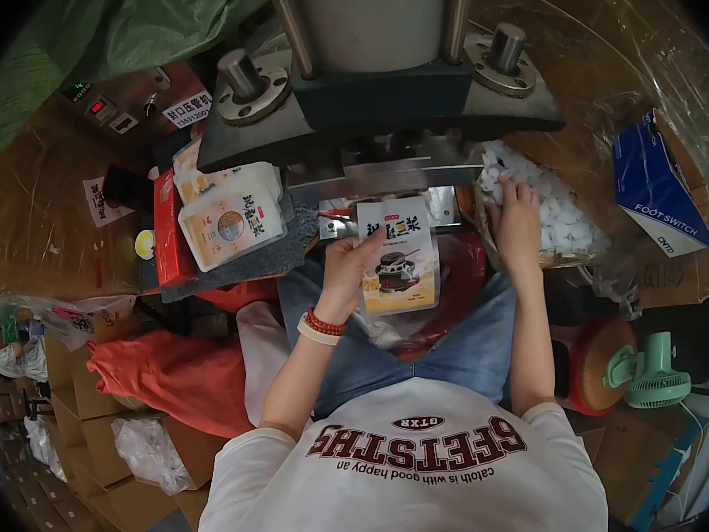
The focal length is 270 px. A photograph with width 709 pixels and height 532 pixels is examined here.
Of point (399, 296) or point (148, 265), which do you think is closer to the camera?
point (399, 296)

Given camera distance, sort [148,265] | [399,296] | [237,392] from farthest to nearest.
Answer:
1. [237,392]
2. [148,265]
3. [399,296]

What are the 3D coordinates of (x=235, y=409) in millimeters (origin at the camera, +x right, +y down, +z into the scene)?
(-395, 470, 748)

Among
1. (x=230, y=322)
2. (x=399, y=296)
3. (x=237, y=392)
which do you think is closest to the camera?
(x=399, y=296)

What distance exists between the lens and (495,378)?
46.4 centimetres

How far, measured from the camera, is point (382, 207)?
36.9 centimetres

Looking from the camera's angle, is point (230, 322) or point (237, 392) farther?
point (230, 322)

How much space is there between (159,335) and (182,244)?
25.2 centimetres

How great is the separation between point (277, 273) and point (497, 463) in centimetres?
39.9

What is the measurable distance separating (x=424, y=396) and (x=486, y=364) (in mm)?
203

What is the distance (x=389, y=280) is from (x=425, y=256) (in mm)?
57

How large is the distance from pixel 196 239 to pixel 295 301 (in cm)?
25.1

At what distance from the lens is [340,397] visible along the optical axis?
491mm

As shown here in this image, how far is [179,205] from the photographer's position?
1.390 ft

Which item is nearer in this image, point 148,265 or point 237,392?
point 148,265

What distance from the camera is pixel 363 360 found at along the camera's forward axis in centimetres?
54.0

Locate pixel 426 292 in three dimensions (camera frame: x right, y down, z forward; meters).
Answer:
(0.097, 0.035, 0.358)

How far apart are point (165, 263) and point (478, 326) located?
62.7 centimetres

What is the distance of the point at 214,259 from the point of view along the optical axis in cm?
43.7

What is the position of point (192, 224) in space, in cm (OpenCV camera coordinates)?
(-29.3, -7.7, 42.7)

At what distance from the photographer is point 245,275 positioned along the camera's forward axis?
428 mm

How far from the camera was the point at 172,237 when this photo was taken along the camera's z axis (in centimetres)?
41.2

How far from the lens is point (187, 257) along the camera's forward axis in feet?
1.410
